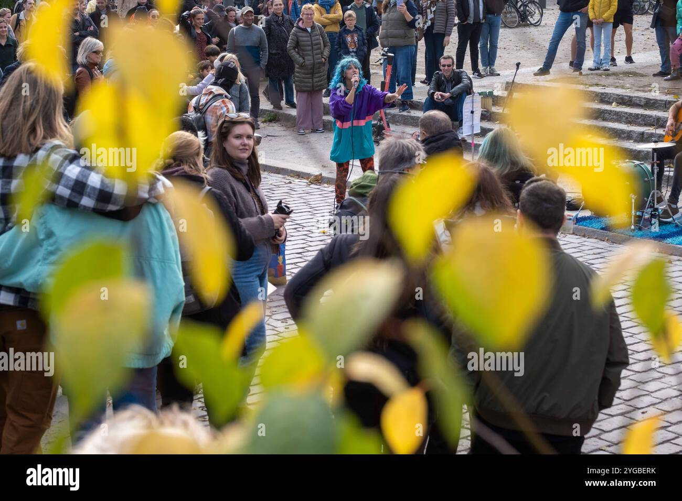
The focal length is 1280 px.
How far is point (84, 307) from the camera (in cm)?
269.3
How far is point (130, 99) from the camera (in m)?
2.679
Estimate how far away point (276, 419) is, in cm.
262.1
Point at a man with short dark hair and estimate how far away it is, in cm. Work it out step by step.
Location: (556, 347)
Opposite edges: (547, 443), (564, 192)
Size in the image = √((564 - 547)² + (443 - 192)²) = 252 px
True size ≈ 89.9 cm
Distance from the camera = focal length · true size / size in the image = 1280 · 89.9 / 252 = 456.6 cm
